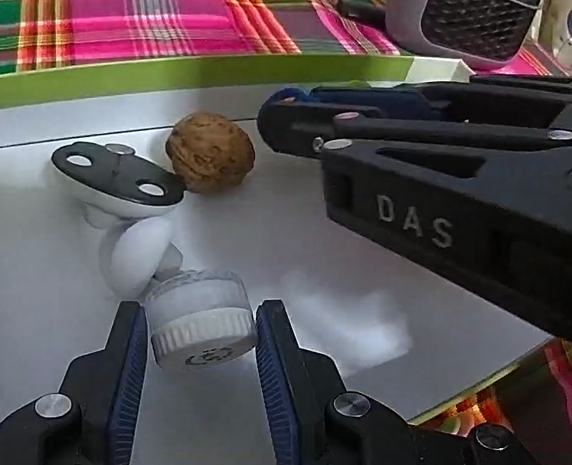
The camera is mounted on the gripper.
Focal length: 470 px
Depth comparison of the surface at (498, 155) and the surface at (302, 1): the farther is the surface at (302, 1).
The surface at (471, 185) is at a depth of 3.0 inches.
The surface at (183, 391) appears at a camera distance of 5.1 inches.
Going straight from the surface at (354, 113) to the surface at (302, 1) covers 8.4 inches.
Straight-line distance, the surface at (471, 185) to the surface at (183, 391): 3.8 inches.
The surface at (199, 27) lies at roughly 9.9 inches from the camera.
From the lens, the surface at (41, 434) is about 2.6 inches away.
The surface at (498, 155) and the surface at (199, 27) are 8.5 inches apart.
